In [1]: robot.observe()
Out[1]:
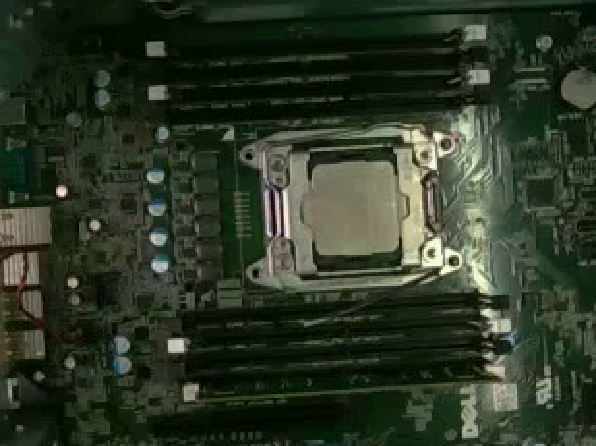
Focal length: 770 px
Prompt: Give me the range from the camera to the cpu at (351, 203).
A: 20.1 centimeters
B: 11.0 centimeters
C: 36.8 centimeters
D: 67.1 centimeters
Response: C

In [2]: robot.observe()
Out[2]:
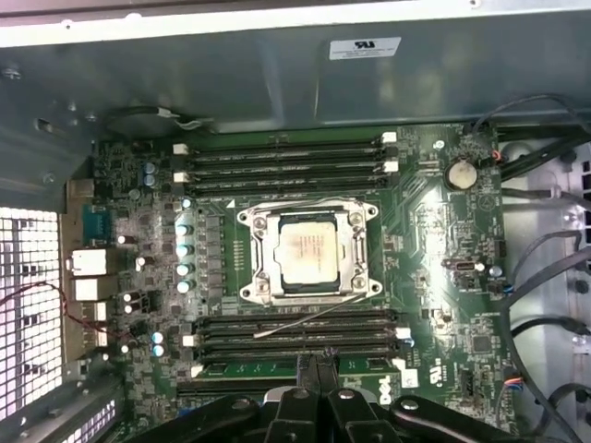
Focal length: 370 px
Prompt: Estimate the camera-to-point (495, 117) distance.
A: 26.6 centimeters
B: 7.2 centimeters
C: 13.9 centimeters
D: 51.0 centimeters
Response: A

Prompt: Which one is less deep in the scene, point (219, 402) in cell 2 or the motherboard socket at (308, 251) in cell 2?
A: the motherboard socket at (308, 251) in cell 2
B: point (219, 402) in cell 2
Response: B

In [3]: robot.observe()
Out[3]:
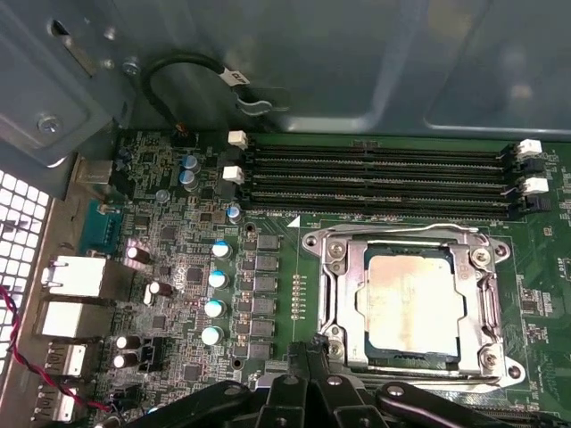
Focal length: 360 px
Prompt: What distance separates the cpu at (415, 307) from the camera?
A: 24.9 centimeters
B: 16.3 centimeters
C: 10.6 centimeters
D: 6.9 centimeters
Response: B

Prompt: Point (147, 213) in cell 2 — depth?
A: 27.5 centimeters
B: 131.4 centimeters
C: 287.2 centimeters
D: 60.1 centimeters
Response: A

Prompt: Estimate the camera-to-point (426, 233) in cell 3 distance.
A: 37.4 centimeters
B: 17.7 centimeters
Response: B

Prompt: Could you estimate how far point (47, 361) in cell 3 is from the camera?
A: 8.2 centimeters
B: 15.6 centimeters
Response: B

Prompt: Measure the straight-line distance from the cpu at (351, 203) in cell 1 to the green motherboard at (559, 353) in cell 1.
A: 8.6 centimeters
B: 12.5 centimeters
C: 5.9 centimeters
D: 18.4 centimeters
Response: B

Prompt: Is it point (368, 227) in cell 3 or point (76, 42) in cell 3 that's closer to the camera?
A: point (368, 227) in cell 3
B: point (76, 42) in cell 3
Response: B

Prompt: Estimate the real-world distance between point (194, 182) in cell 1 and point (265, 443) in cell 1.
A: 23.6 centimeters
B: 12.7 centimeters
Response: B

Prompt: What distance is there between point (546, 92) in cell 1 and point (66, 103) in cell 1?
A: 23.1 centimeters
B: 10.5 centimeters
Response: A

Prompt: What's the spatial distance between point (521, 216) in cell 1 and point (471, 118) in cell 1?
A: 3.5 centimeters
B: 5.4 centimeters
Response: B

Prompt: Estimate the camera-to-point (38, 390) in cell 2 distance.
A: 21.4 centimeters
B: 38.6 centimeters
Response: A

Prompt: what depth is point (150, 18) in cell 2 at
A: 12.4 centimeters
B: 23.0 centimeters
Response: A

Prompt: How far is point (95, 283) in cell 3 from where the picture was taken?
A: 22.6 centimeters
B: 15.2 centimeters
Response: B

